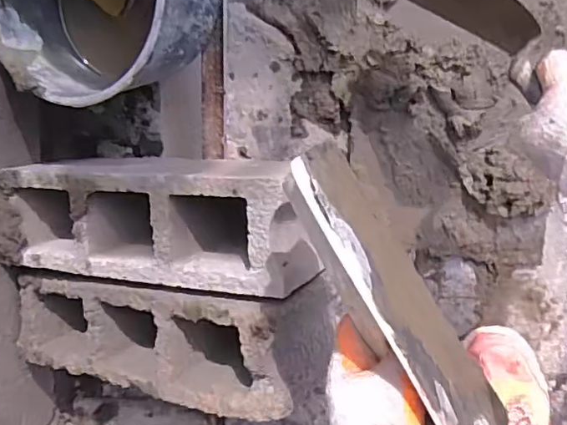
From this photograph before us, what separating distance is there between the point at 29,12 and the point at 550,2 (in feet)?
2.120

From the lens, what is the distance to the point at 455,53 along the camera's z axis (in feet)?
2.255

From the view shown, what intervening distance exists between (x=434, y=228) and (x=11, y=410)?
24.16 inches

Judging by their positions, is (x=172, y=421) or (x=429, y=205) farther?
(x=172, y=421)

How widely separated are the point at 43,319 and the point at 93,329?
109 mm

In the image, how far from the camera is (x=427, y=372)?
0.397 meters

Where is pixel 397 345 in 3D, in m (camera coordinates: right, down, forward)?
(0.076, 0.088, 0.384)

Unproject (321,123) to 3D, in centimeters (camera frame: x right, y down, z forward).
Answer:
(5.1, -11.9, 74.7)

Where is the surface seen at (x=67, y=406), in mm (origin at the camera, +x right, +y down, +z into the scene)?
(-353, 315, 917)

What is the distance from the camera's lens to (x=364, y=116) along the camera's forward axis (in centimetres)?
72.2

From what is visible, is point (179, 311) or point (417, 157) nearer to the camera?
point (179, 311)

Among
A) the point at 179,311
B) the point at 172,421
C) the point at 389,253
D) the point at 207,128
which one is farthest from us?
the point at 172,421

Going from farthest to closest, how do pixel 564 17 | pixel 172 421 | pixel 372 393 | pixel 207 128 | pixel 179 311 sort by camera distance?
pixel 172 421
pixel 207 128
pixel 564 17
pixel 179 311
pixel 372 393

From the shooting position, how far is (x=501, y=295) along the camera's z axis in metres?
0.765

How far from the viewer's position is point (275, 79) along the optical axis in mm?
742

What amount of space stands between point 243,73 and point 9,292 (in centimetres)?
42.4

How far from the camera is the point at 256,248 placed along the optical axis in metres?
0.558

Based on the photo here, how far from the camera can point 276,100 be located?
0.748 meters

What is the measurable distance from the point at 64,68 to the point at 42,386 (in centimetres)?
47.5

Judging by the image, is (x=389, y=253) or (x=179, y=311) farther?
(x=179, y=311)

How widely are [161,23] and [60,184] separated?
0.222 meters

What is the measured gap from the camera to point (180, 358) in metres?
0.622

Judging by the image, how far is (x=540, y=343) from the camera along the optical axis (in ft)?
2.551
